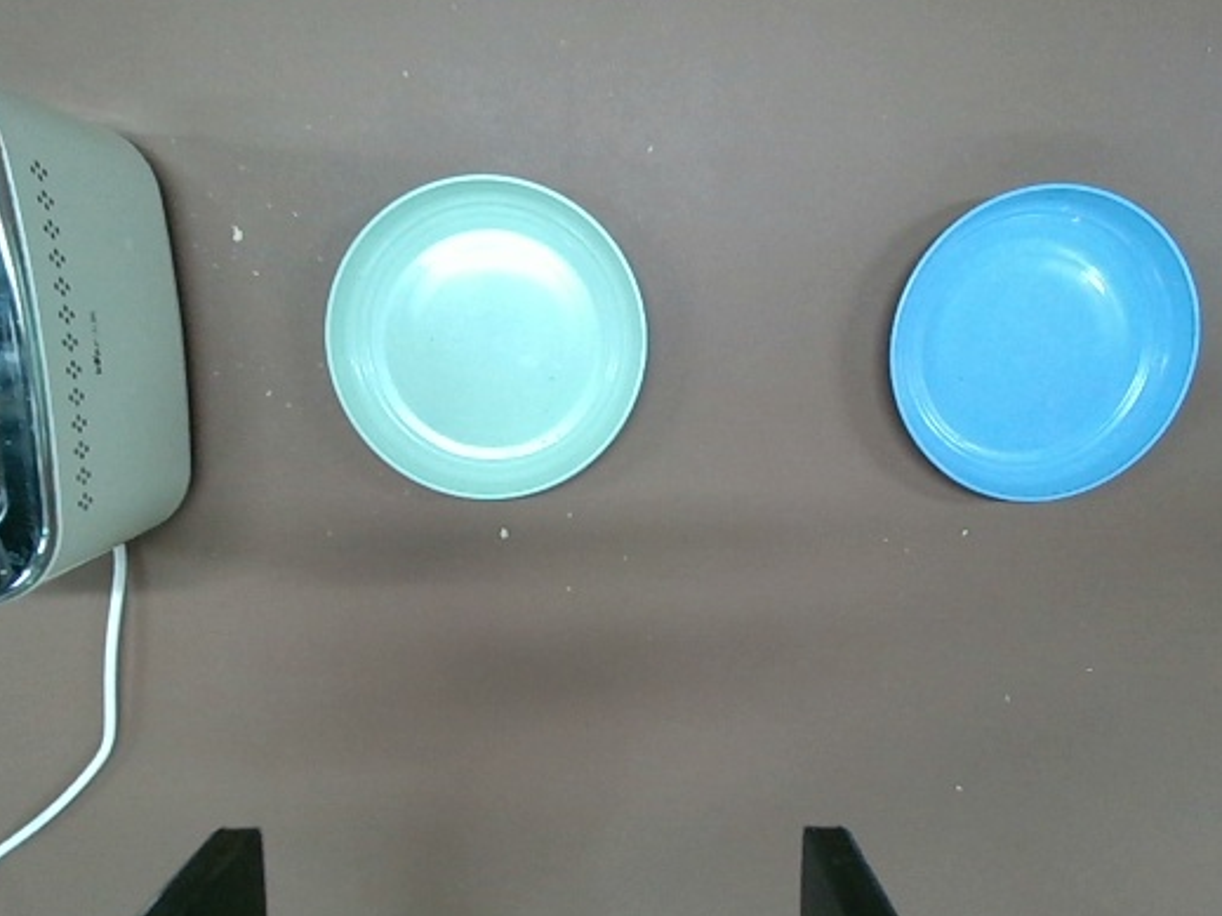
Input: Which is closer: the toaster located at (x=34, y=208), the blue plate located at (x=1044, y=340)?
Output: The toaster
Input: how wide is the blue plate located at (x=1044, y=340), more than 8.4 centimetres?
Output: Yes
